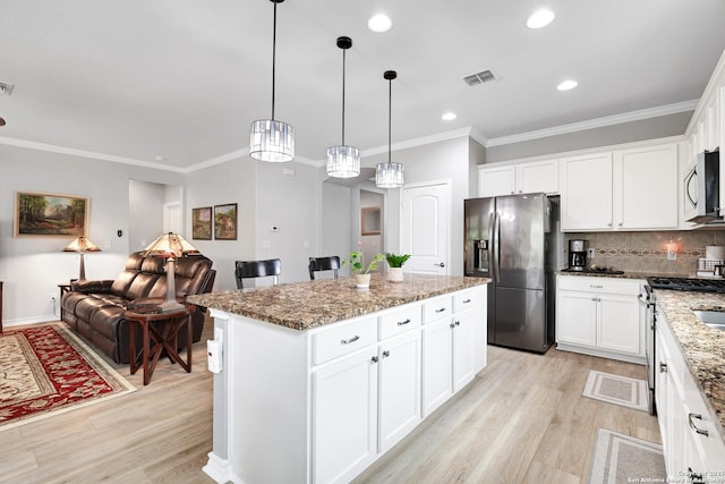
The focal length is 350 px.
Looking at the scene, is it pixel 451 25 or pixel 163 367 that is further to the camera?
pixel 163 367

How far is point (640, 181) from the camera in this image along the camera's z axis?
11.6 ft

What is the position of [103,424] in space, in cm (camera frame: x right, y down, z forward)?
(-171, 120, 229)

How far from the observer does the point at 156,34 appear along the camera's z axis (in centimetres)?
241

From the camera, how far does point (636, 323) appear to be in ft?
11.2

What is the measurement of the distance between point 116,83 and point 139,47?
32.7 inches

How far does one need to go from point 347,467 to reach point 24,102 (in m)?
4.69

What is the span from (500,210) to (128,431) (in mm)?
3860

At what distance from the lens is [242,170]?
17.7 ft

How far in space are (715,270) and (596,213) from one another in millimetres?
1078

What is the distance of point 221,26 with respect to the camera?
232 centimetres

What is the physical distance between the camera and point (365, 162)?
5.45 meters

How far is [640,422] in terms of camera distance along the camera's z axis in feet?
7.63

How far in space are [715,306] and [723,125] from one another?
1.04 m

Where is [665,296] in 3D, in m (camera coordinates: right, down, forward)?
(1.80, 0.32, 2.06)

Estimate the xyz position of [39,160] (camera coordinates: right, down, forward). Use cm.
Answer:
(-476, -120, 512)

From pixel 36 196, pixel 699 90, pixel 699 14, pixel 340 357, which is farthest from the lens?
pixel 36 196

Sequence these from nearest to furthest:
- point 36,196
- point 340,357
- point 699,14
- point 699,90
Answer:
1. point 340,357
2. point 699,14
3. point 699,90
4. point 36,196

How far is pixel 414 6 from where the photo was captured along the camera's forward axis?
2137 millimetres

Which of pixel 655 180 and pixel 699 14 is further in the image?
pixel 655 180

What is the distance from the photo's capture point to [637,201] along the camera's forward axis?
3.58 metres

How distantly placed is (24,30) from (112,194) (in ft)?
13.1

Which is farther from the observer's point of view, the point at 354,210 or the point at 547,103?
the point at 354,210
